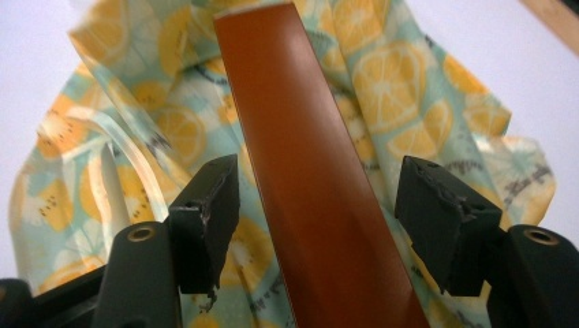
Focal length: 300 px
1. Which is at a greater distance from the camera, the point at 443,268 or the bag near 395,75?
The more distant is the bag near 395,75.
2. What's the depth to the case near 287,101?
13.7 cm or so.
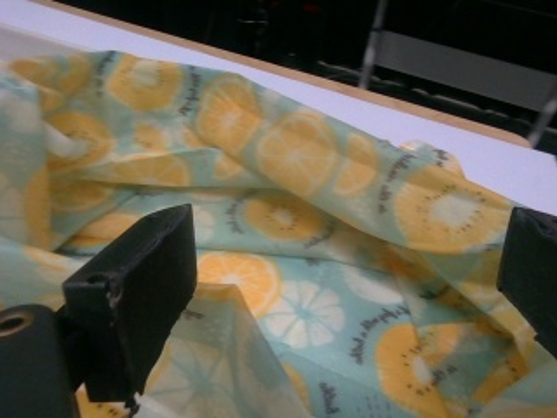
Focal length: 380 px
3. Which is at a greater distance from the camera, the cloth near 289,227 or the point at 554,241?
The more distant is the cloth near 289,227.
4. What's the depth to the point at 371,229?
17.8 cm or so.
